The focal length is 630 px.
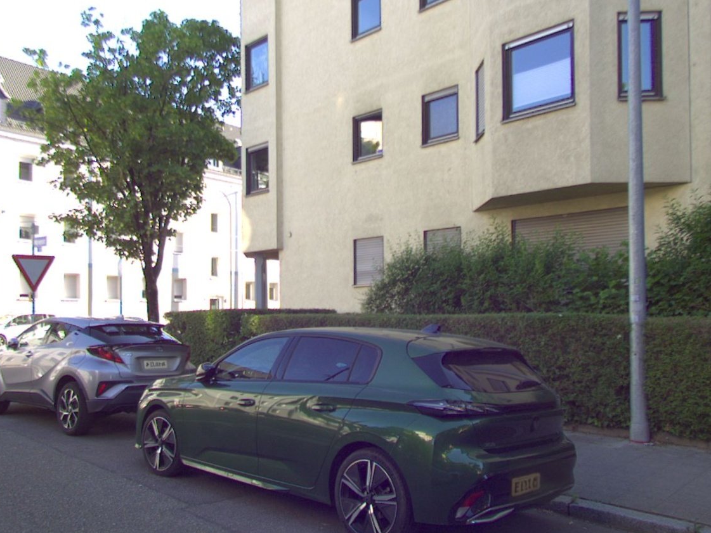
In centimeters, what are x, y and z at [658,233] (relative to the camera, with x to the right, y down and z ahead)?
(454, -47, 1017)

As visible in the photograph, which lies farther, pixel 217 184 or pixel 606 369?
pixel 217 184

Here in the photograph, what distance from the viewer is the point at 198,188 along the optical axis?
66.7 ft

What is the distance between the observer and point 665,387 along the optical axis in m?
6.98

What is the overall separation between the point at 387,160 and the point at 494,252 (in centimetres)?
322

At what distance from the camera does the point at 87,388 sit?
746 cm

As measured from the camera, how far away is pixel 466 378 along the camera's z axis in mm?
4131

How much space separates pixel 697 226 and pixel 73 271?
33023 mm

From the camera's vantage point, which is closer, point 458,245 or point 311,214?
point 458,245

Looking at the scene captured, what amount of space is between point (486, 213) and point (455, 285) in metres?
2.19

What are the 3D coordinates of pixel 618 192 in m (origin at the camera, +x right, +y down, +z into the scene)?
(4.11, -1.12, 10.58)

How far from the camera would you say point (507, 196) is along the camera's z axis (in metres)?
10.8

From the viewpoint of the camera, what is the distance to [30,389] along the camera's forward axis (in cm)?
833

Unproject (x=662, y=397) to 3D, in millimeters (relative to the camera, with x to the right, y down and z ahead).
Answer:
(3282, 1384, 7169)

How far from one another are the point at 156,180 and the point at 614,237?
1280 centimetres

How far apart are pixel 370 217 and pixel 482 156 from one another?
3255 millimetres

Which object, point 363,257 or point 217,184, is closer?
point 363,257

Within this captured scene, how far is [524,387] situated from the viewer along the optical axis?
4.25 m

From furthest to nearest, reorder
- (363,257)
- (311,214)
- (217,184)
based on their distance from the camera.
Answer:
1. (217,184)
2. (311,214)
3. (363,257)

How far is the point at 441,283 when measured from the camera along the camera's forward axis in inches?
411

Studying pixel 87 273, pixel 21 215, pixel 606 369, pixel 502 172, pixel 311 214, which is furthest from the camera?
pixel 87 273

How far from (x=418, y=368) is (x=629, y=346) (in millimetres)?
3985

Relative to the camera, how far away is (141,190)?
18.5 metres
